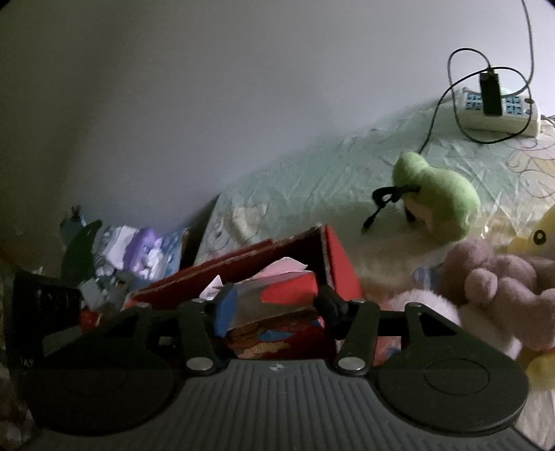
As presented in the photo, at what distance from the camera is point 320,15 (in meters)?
0.341

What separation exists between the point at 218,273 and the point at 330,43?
0.426 meters

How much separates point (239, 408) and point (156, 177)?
68.8cm

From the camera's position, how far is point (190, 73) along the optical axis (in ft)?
1.436

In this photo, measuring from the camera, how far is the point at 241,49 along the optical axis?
1.316 feet

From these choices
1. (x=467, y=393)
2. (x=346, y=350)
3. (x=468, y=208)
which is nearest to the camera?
(x=467, y=393)

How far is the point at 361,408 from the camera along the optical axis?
0.040m

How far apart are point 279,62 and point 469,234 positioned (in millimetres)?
423

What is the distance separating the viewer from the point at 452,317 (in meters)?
0.139

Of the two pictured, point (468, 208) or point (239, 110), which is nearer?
point (468, 208)

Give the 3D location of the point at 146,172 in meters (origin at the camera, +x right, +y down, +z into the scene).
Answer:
(-0.353, -0.135, 0.621)

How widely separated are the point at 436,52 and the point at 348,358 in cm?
54.5

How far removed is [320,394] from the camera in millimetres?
46

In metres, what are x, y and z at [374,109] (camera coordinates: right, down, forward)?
(0.195, -0.231, 0.464)

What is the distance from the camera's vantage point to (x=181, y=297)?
0.969 feet

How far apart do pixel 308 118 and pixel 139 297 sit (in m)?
0.445

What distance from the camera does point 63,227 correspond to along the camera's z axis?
783 mm

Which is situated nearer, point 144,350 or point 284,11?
point 144,350

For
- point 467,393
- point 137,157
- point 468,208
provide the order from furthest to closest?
1. point 137,157
2. point 468,208
3. point 467,393

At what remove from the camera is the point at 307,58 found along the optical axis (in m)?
0.406

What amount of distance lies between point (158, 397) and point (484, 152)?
0.450 m

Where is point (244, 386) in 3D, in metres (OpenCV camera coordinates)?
(-0.007, 0.036, 0.048)
